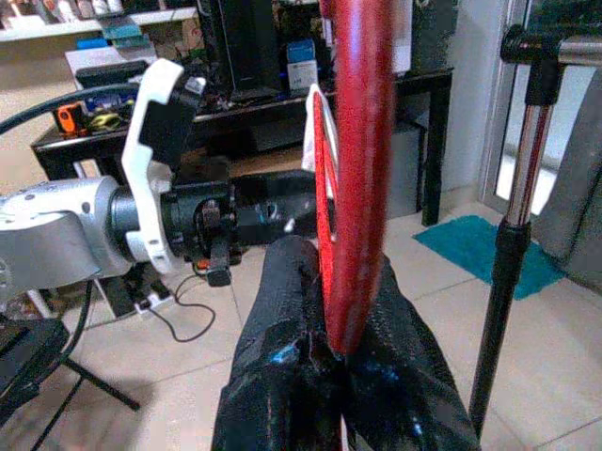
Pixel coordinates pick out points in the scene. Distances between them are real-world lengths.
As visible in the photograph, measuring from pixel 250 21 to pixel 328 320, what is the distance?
113.1cm

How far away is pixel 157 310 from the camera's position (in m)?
1.403

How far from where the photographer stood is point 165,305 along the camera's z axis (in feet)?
4.641

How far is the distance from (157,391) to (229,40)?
1.020m

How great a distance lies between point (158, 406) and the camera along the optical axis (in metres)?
1.041

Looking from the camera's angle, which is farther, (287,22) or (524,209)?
(287,22)

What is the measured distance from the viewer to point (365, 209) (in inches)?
2.53

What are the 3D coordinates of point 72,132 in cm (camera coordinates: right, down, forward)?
(-64.0, -24.5, 104.0)

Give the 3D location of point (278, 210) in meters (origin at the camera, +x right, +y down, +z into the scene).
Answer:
(-0.014, -0.006, 0.225)

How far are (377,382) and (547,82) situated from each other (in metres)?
0.361

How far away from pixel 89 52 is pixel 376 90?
1.391 meters

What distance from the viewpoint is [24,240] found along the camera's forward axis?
201 millimetres

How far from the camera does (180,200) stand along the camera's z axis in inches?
8.44

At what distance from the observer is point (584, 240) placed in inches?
41.36

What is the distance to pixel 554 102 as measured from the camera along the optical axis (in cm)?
33.1

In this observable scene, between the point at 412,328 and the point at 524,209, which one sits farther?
the point at 524,209

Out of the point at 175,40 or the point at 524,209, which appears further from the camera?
the point at 175,40

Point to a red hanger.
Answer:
(362,141)
